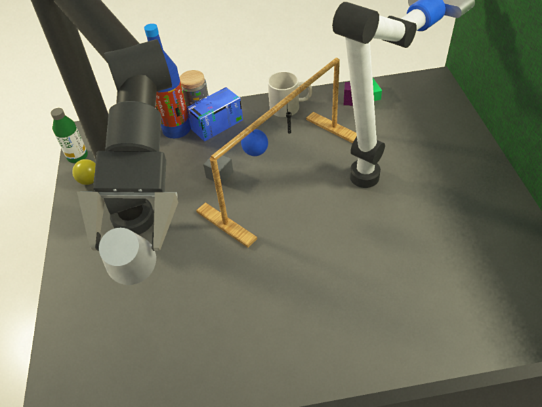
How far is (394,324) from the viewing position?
3.287ft

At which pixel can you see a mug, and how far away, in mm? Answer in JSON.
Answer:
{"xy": [278, 94], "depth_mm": 1358}

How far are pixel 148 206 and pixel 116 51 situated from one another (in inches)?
19.19

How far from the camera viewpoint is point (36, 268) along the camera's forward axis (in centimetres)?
190.1

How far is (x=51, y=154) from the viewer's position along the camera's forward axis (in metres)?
2.295

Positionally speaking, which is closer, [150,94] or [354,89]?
[150,94]

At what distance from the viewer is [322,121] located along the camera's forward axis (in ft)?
4.505

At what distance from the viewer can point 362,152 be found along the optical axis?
116.0cm

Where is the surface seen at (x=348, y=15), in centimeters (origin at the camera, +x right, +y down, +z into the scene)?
(12.4, -29.9, 84.0)

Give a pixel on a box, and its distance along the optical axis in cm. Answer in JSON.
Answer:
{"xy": [215, 113], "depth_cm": 133.2}

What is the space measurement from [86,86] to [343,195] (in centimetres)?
60.0

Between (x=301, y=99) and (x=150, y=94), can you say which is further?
(x=301, y=99)

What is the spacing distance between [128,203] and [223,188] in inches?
9.43

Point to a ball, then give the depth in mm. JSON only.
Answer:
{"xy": [255, 143], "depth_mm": 1077}

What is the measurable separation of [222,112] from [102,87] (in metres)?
1.469

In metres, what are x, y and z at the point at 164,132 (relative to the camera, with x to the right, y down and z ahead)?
(-0.280, -0.186, 1.381)

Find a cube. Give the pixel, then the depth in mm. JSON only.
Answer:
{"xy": [223, 167], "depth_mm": 1235}

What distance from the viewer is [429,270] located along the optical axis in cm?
107.5

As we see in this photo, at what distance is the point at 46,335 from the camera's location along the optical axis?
1.029m

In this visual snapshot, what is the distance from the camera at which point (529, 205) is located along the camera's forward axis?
117.0 cm

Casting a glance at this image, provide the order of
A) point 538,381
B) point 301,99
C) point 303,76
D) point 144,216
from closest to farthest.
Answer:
point 538,381, point 144,216, point 301,99, point 303,76
